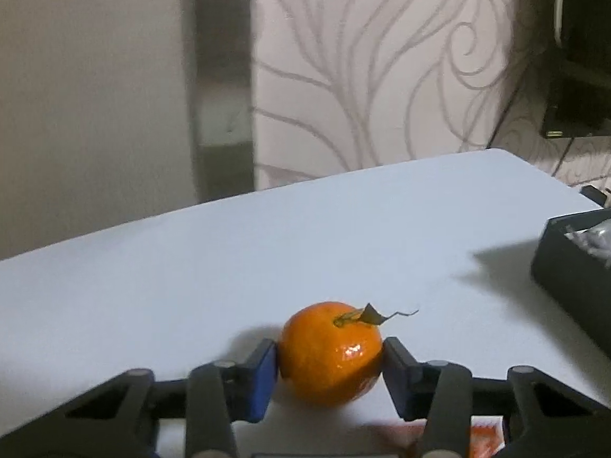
> What gripper opening do I need for the small mandarin?
3.6 cm
> Which is the closer of the two, the small mandarin or the white table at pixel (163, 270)?
Pretty sure it's the small mandarin.
> How long would a straight line from the white table to the small mandarin at pixel (329, 351) be?
Roughly 14.6 cm.
> Let me know the depth of the tray.
I'd say 20.0 cm.
